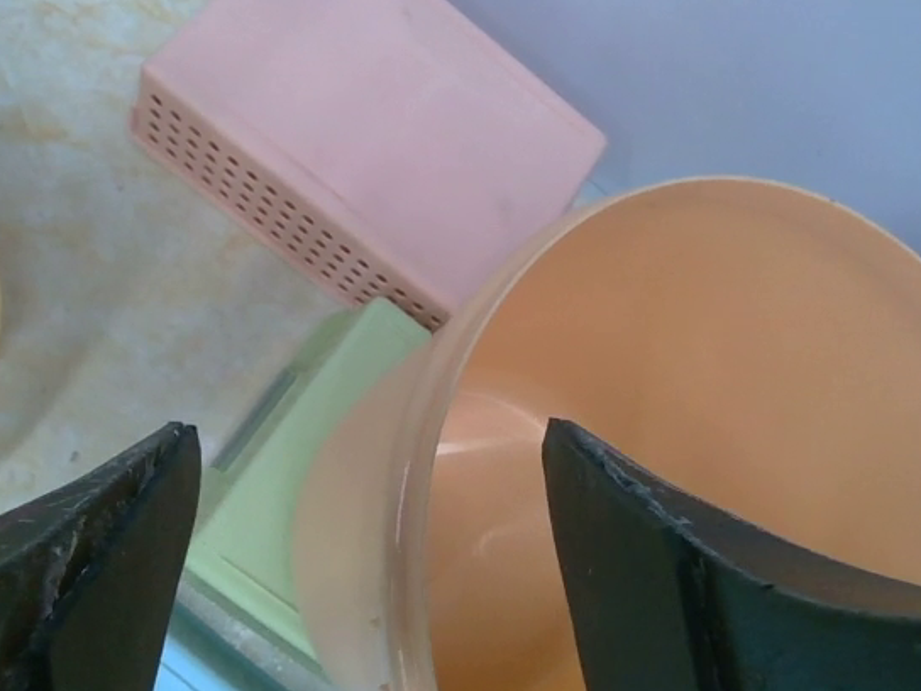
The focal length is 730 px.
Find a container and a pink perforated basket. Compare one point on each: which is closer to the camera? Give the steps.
Container: at (772, 358), depth ≈ 28.6 cm
Pink perforated basket: at (347, 119), depth ≈ 46.6 cm
Comparison: 28.6 < 46.6
Closer to the camera: container
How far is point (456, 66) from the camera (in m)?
0.501
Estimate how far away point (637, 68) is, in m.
0.530
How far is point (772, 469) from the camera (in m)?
0.302
